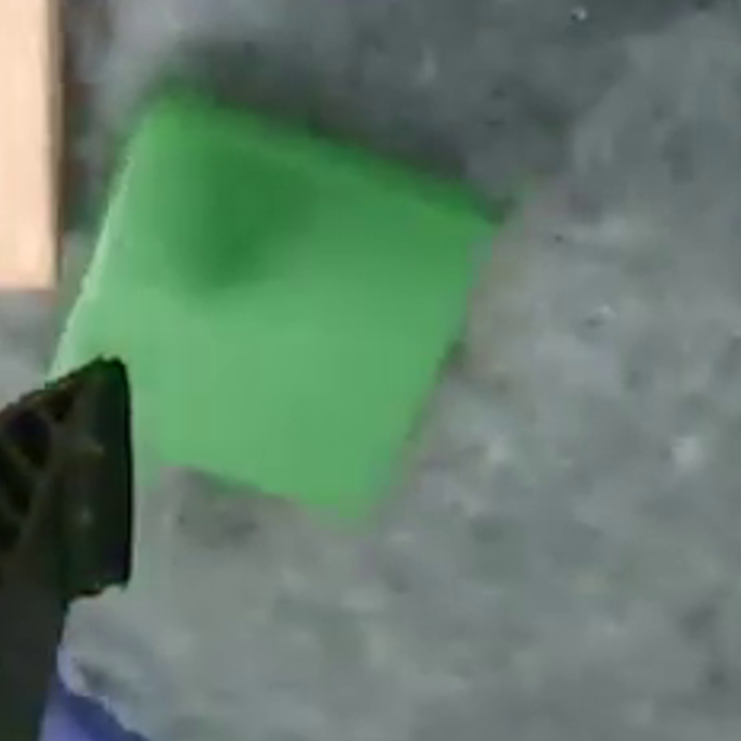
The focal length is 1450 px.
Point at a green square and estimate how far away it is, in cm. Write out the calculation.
Position in the image: (279, 282)
Opposite edges: (97, 247), (440, 370)
Size in pixels = √((440 − 97)² + (370 − 247)²) = 364 px
Real size ≈ 3.6 cm
Depth = focal length × real size / size in pixels = 1450 × 3.6 / 364 = 14.3 cm
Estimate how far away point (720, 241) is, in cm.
14.4
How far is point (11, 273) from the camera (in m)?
0.14
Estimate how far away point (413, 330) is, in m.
0.14
